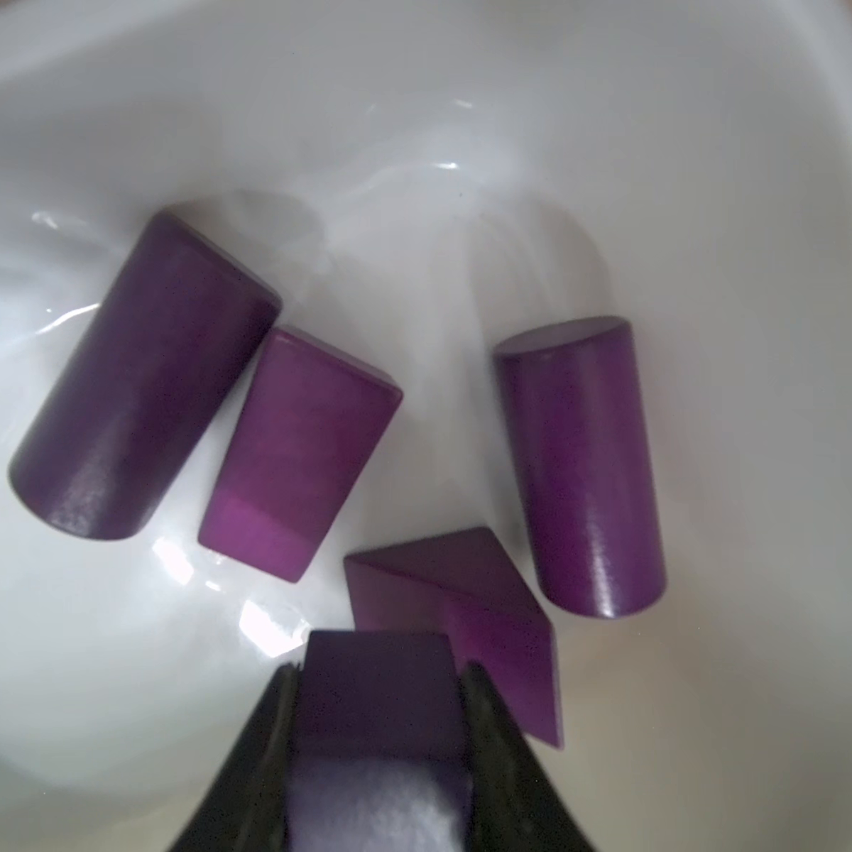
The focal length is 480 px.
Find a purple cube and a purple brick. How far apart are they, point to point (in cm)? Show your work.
Purple cube: pixel (321, 403), depth: about 9.8 cm
Purple brick: pixel (179, 326), depth: about 8.8 cm
Difference across the image: about 2.8 cm
Depth difference = 9.8 - 8.8 = 1.0 cm
Straight-line distance = sqrt(difference across the image^2 + depth difference^2) = sqrt(2.8^2 + 1.0^2) = 3.0 cm
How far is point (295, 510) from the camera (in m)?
0.11
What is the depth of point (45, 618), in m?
0.13
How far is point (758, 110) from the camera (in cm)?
6.0
